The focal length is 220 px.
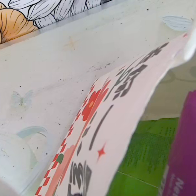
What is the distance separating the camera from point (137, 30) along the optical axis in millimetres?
442

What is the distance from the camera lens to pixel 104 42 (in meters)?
0.439

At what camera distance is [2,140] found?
386 millimetres

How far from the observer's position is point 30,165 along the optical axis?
14.46 inches

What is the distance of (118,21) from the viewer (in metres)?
0.453

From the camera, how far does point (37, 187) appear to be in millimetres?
354

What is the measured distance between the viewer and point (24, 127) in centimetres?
39.1

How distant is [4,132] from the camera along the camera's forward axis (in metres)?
0.390

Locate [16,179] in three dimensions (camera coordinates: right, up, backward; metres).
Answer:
(-0.136, -0.124, -0.362)

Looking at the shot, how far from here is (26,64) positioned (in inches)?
17.17

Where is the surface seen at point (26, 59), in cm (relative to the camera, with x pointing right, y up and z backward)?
(-15.0, 7.5, -44.0)

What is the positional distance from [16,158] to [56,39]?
234mm

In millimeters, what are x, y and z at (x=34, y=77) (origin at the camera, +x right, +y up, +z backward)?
(-127, 39, -424)

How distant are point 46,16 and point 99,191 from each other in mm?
444
